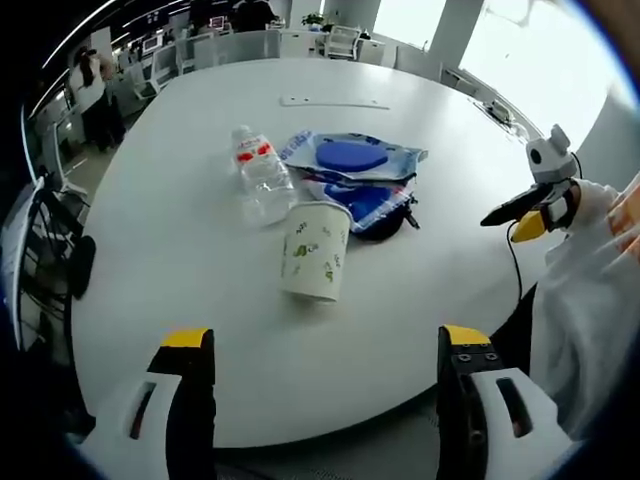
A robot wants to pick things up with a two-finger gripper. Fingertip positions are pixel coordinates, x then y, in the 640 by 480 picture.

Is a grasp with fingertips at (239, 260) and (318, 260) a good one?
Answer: No

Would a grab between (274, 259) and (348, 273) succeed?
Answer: Yes

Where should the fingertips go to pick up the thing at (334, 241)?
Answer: [[271, 248], [353, 264]]

